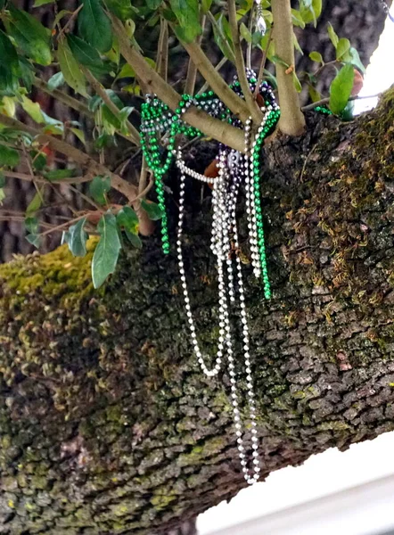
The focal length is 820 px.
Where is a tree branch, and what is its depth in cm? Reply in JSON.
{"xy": [175, 97], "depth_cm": 90.0}
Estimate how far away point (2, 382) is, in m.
1.052
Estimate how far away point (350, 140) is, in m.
0.834
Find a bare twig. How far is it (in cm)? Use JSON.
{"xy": [192, 65], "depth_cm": 97.0}
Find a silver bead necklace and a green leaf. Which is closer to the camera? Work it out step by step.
Silver bead necklace: pixel (225, 285), depth: about 93.0 cm
Green leaf: pixel (105, 250), depth: about 84.4 cm
Compare the depths: 84.4 < 93.0
Closer: green leaf
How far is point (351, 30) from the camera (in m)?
1.166
